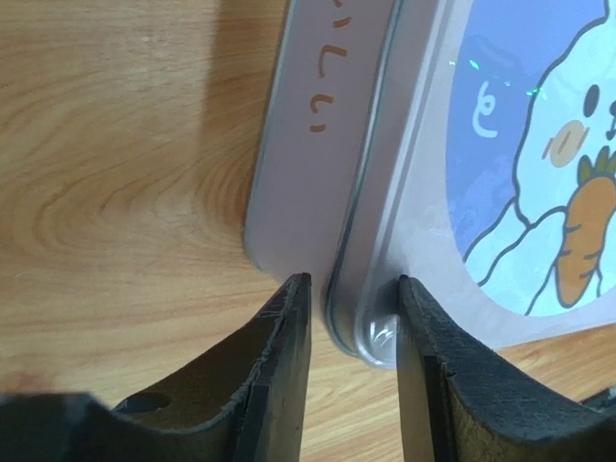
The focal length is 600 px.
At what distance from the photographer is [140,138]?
16.1 cm

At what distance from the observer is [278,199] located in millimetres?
166

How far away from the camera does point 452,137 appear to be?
13.7cm

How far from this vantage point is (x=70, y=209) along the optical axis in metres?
0.159

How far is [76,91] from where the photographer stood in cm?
14.8

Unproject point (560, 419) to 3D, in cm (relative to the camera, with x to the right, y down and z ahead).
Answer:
(2.6, 1.9, 5.9)

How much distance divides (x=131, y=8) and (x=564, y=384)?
33.3 centimetres

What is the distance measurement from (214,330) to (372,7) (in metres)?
0.115

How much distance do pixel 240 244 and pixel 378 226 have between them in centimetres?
6.7

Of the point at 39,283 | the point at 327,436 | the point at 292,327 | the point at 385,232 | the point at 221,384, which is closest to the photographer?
the point at 221,384

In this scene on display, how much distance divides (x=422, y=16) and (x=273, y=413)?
88 mm

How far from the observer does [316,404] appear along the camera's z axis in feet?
0.793

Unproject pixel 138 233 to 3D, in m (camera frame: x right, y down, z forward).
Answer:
(-0.047, 0.001, 0.172)

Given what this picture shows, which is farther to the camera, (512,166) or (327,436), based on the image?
(327,436)

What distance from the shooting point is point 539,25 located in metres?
0.140

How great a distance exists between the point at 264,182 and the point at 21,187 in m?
0.061

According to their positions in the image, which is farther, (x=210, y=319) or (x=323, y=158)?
(x=210, y=319)

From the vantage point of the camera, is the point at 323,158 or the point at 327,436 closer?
the point at 323,158

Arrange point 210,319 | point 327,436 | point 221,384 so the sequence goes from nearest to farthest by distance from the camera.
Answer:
point 221,384, point 210,319, point 327,436

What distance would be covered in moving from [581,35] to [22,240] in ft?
0.505

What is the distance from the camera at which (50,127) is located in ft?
0.488

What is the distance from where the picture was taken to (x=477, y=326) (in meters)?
0.172

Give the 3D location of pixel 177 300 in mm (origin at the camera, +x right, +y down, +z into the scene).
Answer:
(-40, 21, 187)
